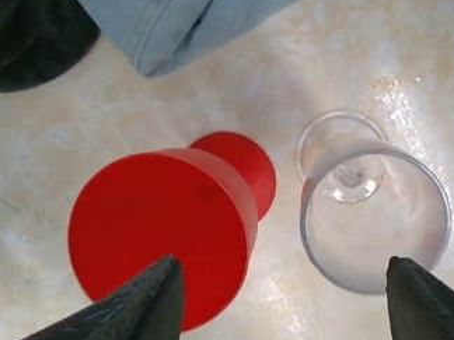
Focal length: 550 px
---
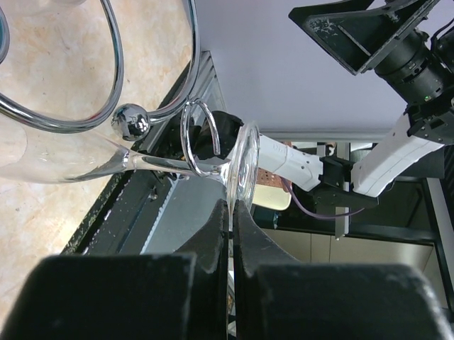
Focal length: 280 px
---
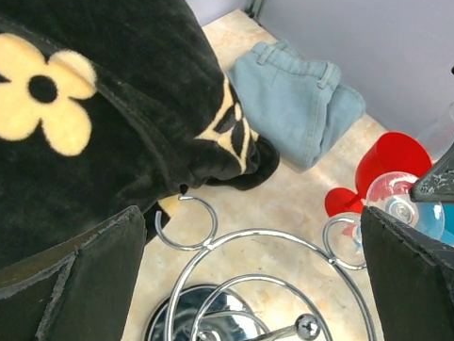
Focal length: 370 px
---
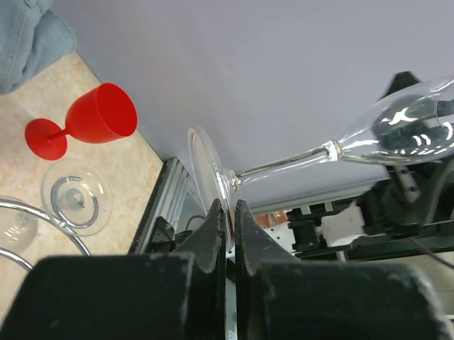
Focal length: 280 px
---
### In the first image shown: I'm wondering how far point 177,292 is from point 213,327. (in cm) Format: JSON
{"result_cm": 30.2}

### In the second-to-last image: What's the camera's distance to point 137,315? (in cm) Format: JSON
{"result_cm": 45.8}

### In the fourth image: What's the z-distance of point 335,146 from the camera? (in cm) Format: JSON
{"result_cm": 16.3}

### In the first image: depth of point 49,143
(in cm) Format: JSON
{"result_cm": 42.6}

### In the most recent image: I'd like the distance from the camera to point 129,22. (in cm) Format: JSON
{"result_cm": 59.5}

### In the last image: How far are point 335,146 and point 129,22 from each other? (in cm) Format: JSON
{"result_cm": 59.9}

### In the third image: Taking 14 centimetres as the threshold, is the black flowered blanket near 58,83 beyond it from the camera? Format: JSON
{"result": true}

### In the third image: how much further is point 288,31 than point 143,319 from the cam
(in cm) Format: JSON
{"result_cm": 36.4}

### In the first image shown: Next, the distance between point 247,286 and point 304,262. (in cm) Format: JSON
{"result_cm": 4.8}

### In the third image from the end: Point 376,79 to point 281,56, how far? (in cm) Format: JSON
{"result_cm": 25.0}

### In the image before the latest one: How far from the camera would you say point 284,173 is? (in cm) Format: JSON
{"result_cm": 60.9}

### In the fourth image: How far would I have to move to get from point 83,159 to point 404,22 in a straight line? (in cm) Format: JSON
{"result_cm": 68.6}

